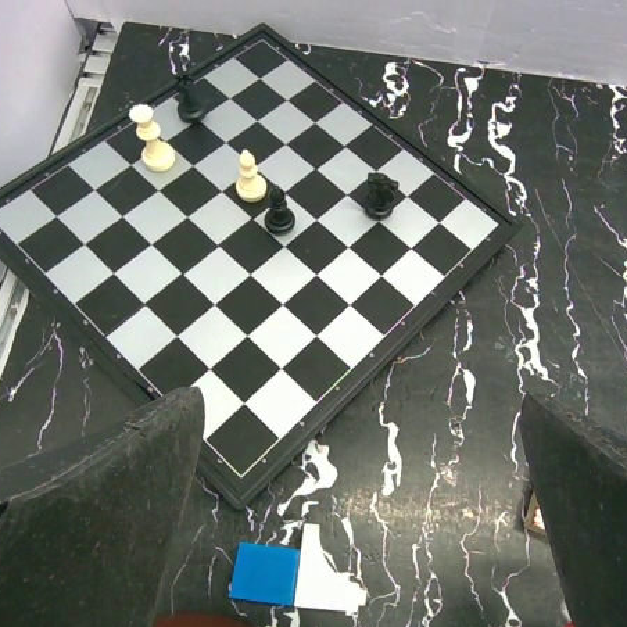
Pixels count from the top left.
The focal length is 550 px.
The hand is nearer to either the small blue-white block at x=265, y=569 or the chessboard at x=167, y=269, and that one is the small blue-white block.
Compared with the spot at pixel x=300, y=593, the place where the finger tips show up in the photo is higher.
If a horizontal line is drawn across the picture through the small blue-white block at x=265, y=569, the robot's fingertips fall above it.
